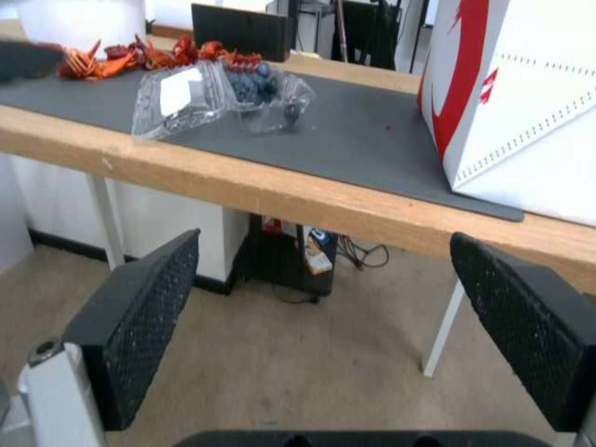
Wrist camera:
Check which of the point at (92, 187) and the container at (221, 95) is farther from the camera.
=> The point at (92, 187)
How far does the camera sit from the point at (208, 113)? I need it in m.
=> 0.322 meters
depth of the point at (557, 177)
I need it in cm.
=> 26.7 centimeters
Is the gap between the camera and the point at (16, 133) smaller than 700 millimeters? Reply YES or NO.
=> YES
